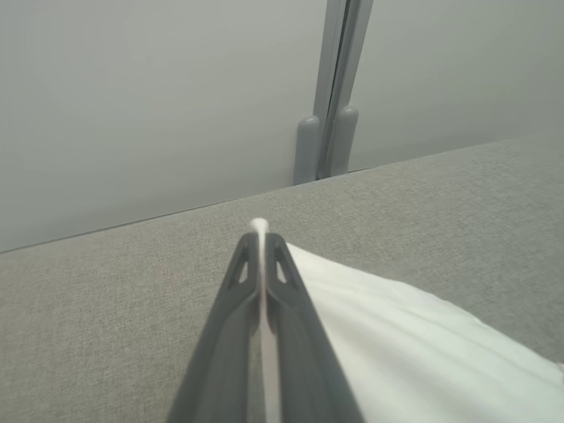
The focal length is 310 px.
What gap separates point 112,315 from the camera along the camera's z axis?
0.526 ft

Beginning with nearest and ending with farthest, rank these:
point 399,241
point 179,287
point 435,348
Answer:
1. point 435,348
2. point 179,287
3. point 399,241

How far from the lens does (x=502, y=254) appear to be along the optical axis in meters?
0.199

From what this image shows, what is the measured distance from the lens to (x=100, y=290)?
0.563 ft

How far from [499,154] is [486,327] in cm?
18.8

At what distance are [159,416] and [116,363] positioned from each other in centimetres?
3.4

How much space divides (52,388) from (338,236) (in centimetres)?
17.4

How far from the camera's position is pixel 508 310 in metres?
0.171

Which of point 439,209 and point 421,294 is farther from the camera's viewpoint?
point 439,209

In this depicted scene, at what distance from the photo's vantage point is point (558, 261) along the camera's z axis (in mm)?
197

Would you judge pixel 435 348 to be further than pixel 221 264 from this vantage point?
No

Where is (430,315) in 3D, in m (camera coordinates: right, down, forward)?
(0.079, 0.056, 0.167)

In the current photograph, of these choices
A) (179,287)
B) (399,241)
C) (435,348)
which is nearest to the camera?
(435,348)

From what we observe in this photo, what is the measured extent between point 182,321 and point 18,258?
129 millimetres

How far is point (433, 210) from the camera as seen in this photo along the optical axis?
22.7 centimetres

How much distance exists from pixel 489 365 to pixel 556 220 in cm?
13.7

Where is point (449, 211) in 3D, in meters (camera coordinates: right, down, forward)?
(0.120, 0.000, 0.226)

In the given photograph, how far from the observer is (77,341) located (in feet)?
0.491

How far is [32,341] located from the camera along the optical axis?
0.487 ft

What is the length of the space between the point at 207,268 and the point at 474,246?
0.171 meters

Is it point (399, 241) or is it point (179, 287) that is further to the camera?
point (399, 241)

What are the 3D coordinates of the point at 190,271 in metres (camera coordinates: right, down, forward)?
(-0.055, 0.036, 0.183)

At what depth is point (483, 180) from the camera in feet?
0.835
